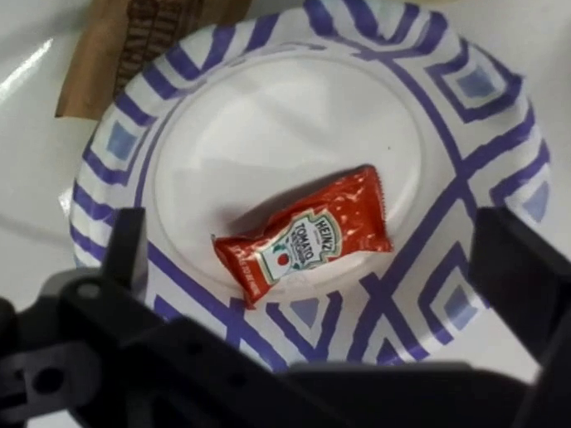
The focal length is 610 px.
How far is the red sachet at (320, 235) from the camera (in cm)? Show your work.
True span ~ 6.6 cm
Edges: (234, 278), (383, 205)
Apparent span = sqrt((383 - 234)**2 + (278 - 205)**2) = 166 px
Depth = focal length * true span / apparent span = 610 * 6.6 / 166 = 24.3 cm
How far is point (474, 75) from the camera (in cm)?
18.7
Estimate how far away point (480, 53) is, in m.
0.18
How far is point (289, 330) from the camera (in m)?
0.24
